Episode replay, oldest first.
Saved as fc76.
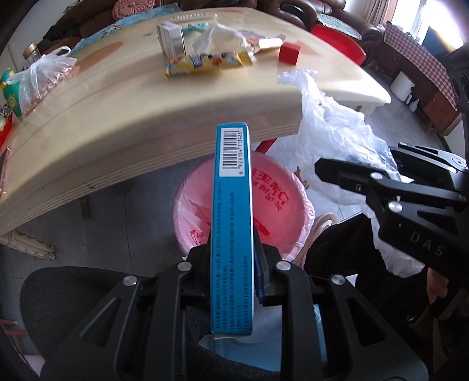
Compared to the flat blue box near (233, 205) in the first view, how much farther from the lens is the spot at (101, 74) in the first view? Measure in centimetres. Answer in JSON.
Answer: {"answer_cm": 13.7}
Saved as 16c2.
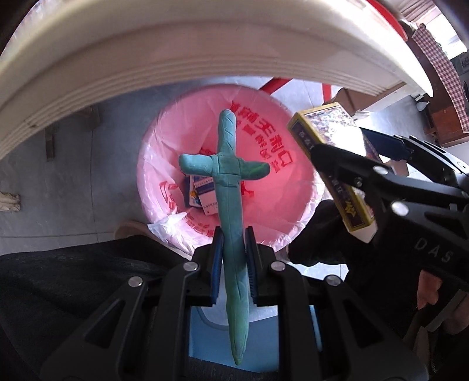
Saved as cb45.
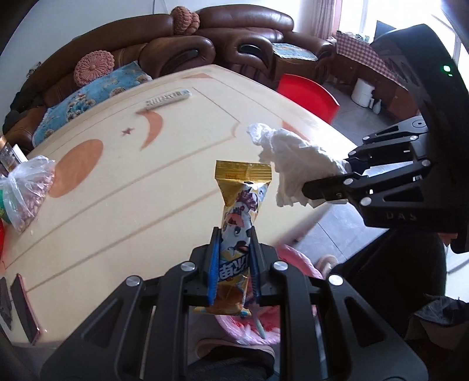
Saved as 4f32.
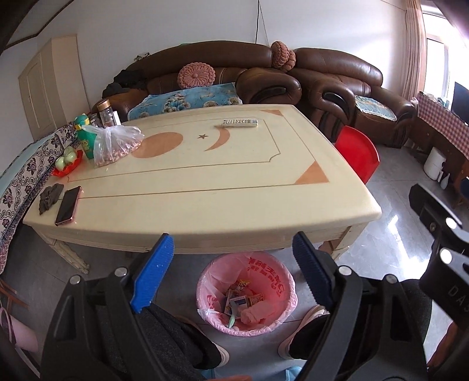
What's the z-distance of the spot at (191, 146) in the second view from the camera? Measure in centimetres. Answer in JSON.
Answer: {"answer_cm": 35.8}
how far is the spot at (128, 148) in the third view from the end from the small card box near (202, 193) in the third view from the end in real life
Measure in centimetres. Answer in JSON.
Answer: {"answer_cm": 27.8}
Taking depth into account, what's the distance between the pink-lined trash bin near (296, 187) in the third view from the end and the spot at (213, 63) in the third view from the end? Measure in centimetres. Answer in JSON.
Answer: {"answer_cm": 22.0}
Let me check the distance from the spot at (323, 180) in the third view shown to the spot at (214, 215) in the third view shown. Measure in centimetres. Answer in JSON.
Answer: {"answer_cm": 16.8}
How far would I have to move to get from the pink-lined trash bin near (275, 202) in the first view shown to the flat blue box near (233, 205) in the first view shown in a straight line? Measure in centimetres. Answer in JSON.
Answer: {"answer_cm": 36.9}
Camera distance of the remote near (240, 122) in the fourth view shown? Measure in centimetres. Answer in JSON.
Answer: {"answer_cm": 67.0}
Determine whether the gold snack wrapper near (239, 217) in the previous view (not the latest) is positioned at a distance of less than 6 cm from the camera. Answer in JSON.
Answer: {"answer": false}
